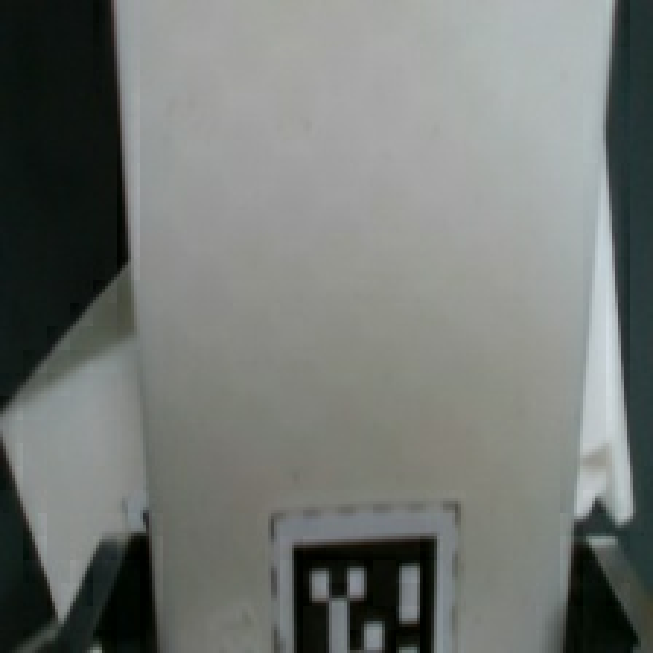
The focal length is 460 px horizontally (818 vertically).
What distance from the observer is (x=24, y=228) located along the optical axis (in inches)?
8.26

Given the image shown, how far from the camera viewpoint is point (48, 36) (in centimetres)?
20.0

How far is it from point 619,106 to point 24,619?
335 millimetres

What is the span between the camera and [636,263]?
243mm

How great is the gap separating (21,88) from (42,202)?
0.029 m

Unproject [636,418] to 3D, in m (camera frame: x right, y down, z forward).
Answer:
(0.170, 0.030, 0.257)

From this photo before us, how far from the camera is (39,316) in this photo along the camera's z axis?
0.705 feet

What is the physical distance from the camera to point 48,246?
0.212 meters

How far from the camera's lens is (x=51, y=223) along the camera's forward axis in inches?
8.30

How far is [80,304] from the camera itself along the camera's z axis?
0.710ft

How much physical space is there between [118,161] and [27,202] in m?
0.042

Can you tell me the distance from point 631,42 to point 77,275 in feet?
0.901

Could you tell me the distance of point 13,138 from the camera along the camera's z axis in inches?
8.05

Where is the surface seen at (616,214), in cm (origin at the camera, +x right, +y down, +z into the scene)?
(14.7, -3.1, 23.8)

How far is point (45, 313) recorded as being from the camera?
0.706 ft

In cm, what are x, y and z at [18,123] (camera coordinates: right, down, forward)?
(-13.8, -4.9, 20.4)
